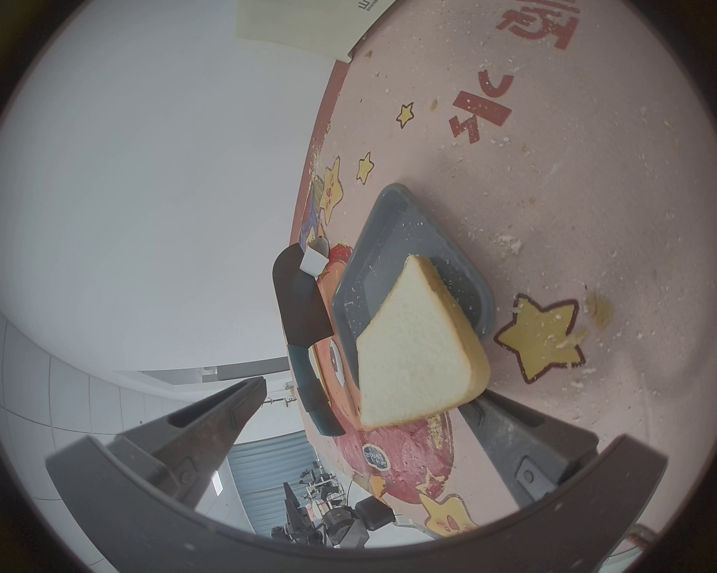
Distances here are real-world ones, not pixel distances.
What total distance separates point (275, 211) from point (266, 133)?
7.41 inches

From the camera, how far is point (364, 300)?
0.18 m

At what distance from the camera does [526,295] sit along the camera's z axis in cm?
6.5

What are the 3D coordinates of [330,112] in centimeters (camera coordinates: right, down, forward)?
(-4.0, -26.0, 22.6)

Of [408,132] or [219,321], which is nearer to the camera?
[408,132]

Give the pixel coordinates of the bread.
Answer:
(415, 350)

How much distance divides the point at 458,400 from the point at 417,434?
0.10 m

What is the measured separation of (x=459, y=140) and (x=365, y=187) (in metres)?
0.10

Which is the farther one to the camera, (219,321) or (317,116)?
(219,321)

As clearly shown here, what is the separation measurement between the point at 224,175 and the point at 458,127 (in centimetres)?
42.8

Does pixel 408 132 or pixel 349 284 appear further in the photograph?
pixel 349 284

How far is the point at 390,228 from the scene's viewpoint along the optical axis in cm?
13.2

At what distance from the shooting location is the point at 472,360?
0.197 feet

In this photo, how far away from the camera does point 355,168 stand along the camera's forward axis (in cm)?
17.9

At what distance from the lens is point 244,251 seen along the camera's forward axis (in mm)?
503

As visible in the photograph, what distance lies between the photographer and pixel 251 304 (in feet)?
2.41

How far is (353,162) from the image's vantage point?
18.1cm

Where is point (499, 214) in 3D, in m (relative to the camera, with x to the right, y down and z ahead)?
(0.064, -0.032, 0.072)
